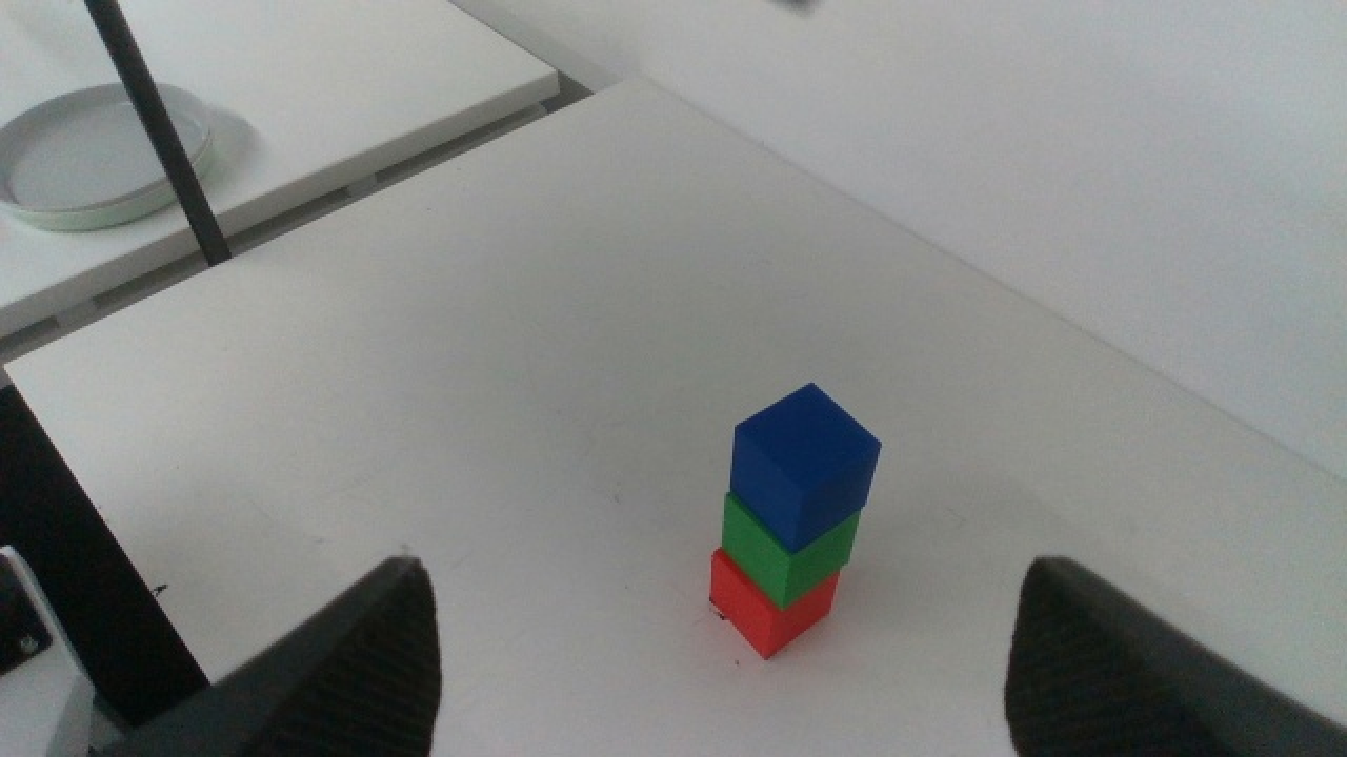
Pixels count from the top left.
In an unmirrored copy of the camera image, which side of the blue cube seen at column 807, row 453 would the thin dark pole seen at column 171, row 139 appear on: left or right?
Left

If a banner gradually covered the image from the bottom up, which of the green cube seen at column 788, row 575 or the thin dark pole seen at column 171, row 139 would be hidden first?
The green cube

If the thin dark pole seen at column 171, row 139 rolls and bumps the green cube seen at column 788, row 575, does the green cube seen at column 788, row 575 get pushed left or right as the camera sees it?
Right

